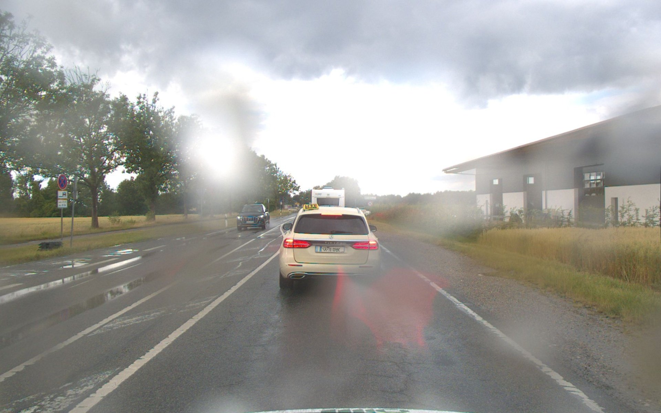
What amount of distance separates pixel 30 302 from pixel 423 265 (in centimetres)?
968

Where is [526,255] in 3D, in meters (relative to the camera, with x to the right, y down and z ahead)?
(6.83, 1.79, 19.96)

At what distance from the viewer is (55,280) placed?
12.6 metres

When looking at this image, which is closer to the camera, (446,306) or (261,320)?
(261,320)

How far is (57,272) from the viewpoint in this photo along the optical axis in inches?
558

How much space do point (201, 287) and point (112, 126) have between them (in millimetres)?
33946

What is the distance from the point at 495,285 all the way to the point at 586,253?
5.58 meters

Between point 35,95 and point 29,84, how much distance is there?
1703 mm

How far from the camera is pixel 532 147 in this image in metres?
54.5

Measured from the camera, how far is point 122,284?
11.3m

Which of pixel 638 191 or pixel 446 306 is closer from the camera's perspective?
pixel 446 306

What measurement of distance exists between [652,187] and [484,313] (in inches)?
1563

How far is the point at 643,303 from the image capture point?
27.2 feet

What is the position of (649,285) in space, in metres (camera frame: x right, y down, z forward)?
(7.01, 1.74, 12.42)

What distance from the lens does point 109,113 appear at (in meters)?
44.1

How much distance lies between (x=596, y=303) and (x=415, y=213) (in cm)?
4131

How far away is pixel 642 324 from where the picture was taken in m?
7.44

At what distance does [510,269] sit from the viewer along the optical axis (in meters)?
15.7

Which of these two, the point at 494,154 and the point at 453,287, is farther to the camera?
the point at 494,154

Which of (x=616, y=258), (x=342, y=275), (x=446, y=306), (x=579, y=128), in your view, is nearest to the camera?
(x=446, y=306)

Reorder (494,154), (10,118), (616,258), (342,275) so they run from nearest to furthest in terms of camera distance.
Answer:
1. (342,275)
2. (616,258)
3. (10,118)
4. (494,154)

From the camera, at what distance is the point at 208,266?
14.2m

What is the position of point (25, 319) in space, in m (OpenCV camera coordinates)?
(-4.32, 1.55, 7.75)
